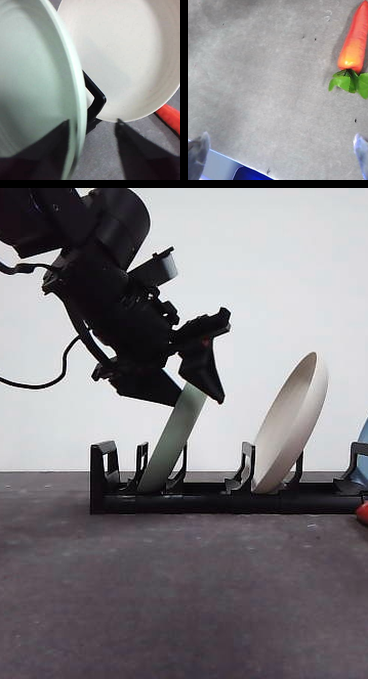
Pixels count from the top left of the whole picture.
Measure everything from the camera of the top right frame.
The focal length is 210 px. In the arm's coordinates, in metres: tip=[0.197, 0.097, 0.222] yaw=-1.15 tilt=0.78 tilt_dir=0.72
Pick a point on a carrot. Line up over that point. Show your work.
Carrot: at (356, 36)
Where the gripper would land: (320, 164)
Gap right in the picture ~ 0.071 m
Gap up in the picture ~ 0.192 m
Picture right, in the arm's axes = (cos(yaw), sin(yaw)) = (cos(-1.15), sin(-1.15)) = (0.408, -0.913)
Picture up, in the arm's axes = (-sin(yaw), cos(yaw)) = (0.913, 0.408)
Move = gap right * picture right + gap up * picture up = 0.071 * (0.408, -0.913) + 0.192 * (0.913, 0.408) = (0.204, 0.014) m
Goal = tip + move = (0.197, 0.097) + (0.204, 0.014) = (0.401, 0.111) m
Distance to move = sqrt(0.204**2 + 0.014**2) = 0.204 m
Lined up to begin with (within 0.02 m)? 0.204 >= 0.02, so no
